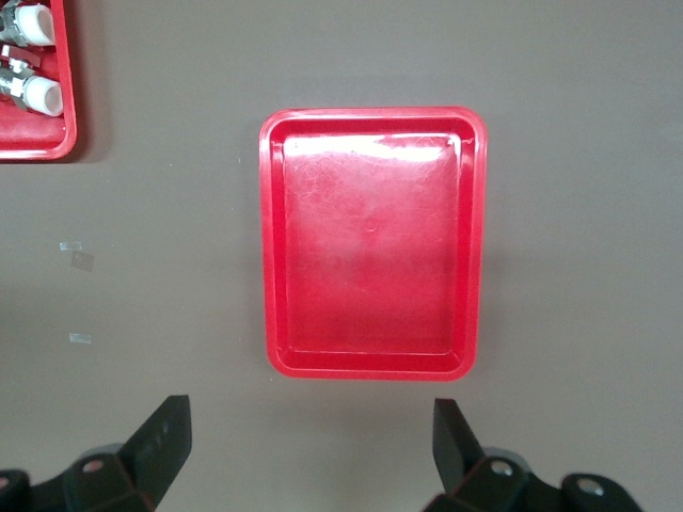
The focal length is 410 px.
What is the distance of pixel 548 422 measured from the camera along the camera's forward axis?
0.551 metres

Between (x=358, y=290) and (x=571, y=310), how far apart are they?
0.898 feet

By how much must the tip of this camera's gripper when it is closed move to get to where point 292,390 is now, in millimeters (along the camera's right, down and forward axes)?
(-60, 124, 406)

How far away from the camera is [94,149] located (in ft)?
1.749

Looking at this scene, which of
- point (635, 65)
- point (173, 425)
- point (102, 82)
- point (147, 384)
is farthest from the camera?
point (147, 384)

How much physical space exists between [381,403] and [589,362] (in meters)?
0.278

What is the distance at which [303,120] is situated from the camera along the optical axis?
1.582 feet

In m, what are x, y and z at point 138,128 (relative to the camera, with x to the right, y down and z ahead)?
(-0.263, -0.165, 0.524)

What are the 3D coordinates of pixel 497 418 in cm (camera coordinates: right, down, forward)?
(20.8, 21.8, 55.5)

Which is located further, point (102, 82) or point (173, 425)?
point (102, 82)

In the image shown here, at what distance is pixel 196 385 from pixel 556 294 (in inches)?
19.63

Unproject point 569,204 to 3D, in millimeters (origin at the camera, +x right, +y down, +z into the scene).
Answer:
(275, -65, 502)

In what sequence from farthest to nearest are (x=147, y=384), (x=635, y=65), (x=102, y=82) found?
1. (x=147, y=384)
2. (x=102, y=82)
3. (x=635, y=65)

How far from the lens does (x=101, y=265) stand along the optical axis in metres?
0.559

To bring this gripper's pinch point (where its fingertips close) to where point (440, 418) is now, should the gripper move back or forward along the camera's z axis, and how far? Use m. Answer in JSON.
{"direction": "back", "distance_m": 0.027}

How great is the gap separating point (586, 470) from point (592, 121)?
461mm

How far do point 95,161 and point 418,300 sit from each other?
0.459 meters

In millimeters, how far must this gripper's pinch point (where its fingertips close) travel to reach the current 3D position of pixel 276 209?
371

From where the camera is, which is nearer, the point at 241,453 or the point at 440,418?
the point at 440,418

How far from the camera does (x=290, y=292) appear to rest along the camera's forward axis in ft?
1.786

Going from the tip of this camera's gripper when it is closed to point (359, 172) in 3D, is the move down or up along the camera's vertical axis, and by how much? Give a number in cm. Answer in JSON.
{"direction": "up", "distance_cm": 16.6}

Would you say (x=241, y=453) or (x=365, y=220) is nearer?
(x=365, y=220)

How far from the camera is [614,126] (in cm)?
48.3

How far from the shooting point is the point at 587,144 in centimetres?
48.9

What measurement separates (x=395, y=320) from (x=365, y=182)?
0.182m

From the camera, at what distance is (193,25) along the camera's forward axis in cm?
49.8

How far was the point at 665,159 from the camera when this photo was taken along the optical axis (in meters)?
0.486
